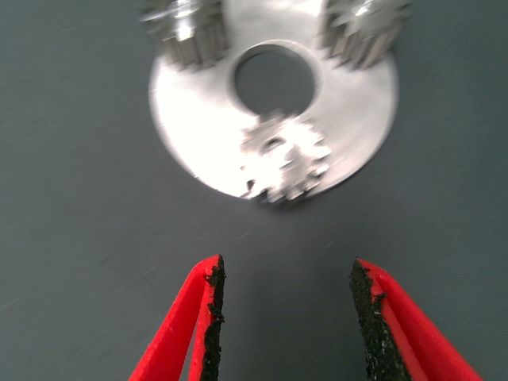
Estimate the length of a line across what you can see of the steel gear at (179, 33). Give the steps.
Actual size ≈ 4.3 cm
Endpoints: (150, 33), (225, 33)
Apparent size = 225 - 150 = 75 px
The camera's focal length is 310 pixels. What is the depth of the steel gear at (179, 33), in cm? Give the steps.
Depth = focal length · actual size / apparent size = 310 · 4.3 / 75 = 17.8 cm
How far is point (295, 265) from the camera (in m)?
0.171
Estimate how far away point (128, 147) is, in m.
0.184
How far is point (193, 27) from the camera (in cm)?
16.4
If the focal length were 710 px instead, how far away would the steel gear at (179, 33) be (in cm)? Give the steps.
Depth = focal length · actual size / apparent size = 710 · 4.3 / 75 = 40.7 cm
